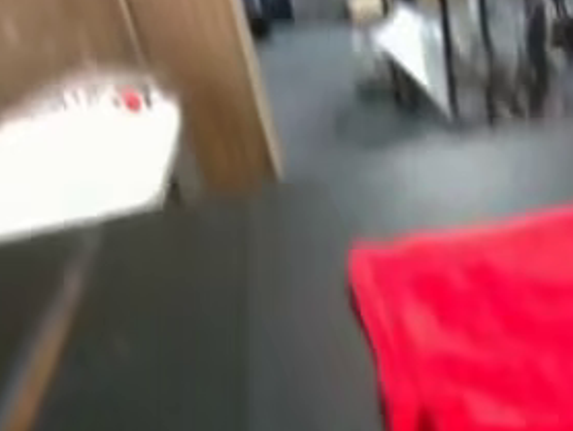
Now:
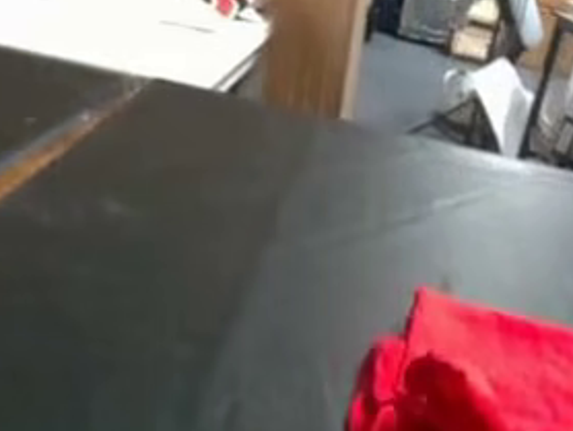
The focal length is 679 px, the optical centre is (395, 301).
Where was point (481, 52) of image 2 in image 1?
[377, 5]
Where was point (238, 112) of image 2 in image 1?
[181, 221]
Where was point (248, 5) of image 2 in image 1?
[151, 90]
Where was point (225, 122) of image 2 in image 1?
[175, 234]
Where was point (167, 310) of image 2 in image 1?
[199, 411]
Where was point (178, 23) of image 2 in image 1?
[101, 143]
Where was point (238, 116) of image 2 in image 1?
[183, 224]
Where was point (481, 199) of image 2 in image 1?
[399, 206]
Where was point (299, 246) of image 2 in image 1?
[272, 316]
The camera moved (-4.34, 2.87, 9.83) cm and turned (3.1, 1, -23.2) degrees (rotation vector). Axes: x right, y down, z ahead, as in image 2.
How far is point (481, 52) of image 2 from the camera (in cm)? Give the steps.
In image 1: (377, 5)
Lens distortion: small
Without the rotation = (377, 5) rotated by (-3.1, -1, 23.2) degrees = (474, 61)
Shift in y = 61 − 52 = 9 px, too small to triangulate
Estimated depth ≈ 577.3 cm
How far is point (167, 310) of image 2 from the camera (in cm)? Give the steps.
In image 1: (199, 411)
Lens distortion: small
Without the rotation = (199, 411) rotated by (-3.1, -1, 23.2) degrees = (150, 359)
Shift in y = 359 − 310 = 49 px
Pixels from centre = 359 − 301 = 58 px
Depth = (focal length × move down − pixels from centre × move ahead) / shift = (679 × 2.87 − 58 × 9.83) / 49 = (1948.73 − 570.14) / 49 = 1378.59 / 49 = 28.1 cm
